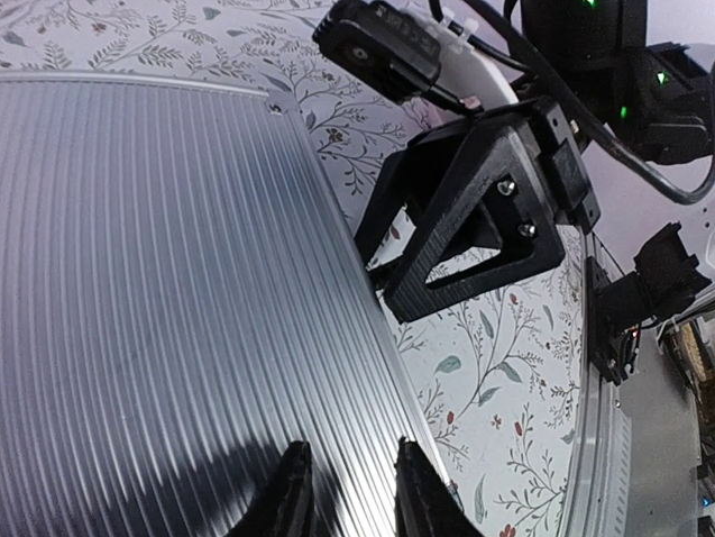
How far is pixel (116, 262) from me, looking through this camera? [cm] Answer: 9.4 centimetres.
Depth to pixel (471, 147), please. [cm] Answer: 13.7 centimetres.
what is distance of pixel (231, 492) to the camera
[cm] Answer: 8.3 centimetres.
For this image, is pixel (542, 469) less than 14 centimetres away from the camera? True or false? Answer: False.
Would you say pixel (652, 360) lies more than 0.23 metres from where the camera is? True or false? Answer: True.
